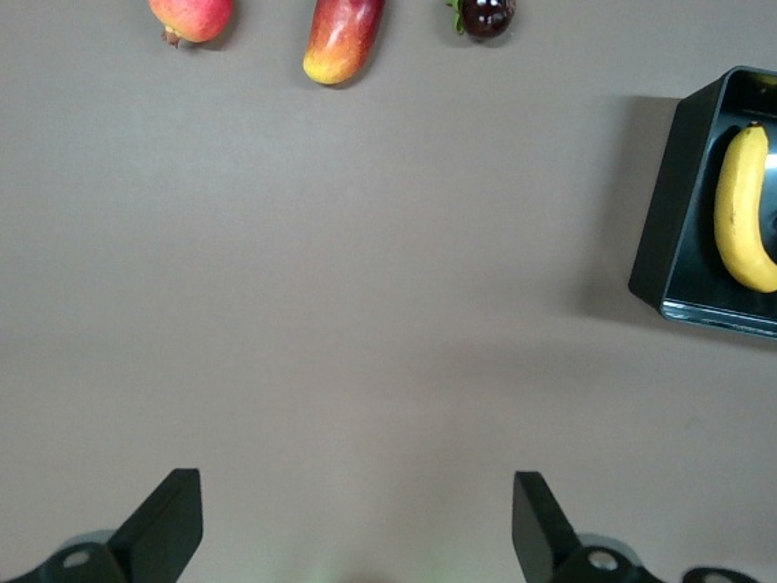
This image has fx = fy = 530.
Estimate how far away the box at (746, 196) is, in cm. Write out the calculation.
Real size ~ 28.1 cm
Opposite edges: (723, 327), (769, 71)
Size in the image = sqrt((769 - 723)**2 + (327 - 71)**2) = 260 px
Depth = focal length * real size / size in the image = 530 * 28.1 / 260 = 57.3 cm
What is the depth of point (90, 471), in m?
0.684
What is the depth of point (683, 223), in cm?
51.0
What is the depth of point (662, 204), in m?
0.570
